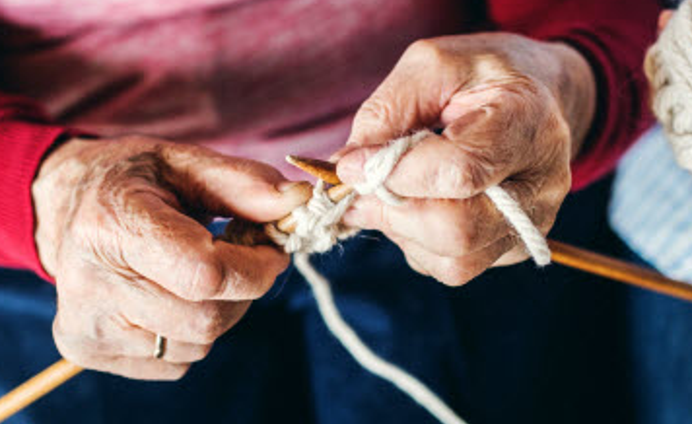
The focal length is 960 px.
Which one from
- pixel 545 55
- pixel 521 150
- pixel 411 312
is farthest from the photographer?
pixel 411 312

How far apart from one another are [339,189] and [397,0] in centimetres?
31

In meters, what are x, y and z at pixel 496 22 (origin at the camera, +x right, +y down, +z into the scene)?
(0.12, -0.15, 0.76)

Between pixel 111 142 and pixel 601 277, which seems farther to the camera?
pixel 601 277

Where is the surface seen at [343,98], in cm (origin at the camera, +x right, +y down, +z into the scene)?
(0, -9, 75)

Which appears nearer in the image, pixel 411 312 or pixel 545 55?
pixel 545 55

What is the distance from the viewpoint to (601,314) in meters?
0.79

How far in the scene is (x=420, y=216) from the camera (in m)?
0.47

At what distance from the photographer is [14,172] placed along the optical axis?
592 mm

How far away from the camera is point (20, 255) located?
62 centimetres

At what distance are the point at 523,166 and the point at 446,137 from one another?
0.19ft

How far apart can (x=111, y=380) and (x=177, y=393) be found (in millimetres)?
48

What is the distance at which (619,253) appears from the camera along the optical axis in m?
0.78

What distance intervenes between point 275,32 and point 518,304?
0.28 m

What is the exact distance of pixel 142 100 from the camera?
75cm

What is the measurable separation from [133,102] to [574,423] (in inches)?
16.9

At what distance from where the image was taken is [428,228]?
472mm

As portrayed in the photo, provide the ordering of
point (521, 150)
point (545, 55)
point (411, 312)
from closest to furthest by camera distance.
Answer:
1. point (521, 150)
2. point (545, 55)
3. point (411, 312)

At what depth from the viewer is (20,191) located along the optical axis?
0.59 metres

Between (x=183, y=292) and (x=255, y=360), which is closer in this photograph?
(x=183, y=292)

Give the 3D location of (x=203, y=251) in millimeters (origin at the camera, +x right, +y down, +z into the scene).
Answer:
(-70, 20, 480)

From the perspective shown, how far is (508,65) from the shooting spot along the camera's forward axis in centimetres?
53

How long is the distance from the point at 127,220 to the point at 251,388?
0.27 meters
